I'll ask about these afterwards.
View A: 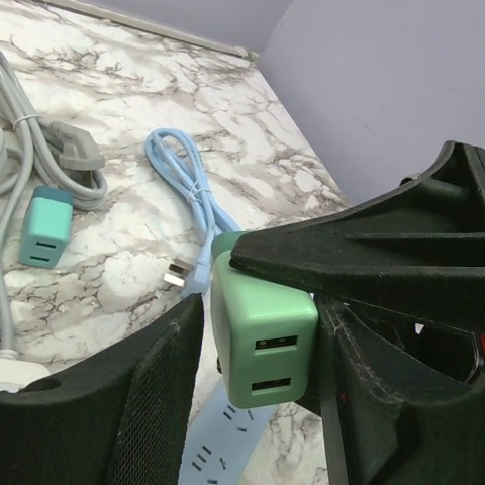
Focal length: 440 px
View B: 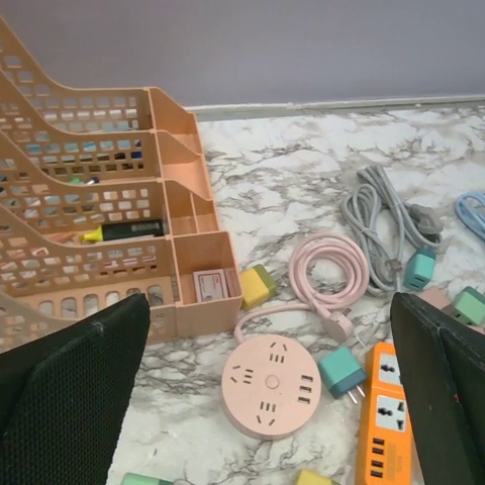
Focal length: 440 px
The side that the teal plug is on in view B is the right.
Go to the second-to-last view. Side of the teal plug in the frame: left.
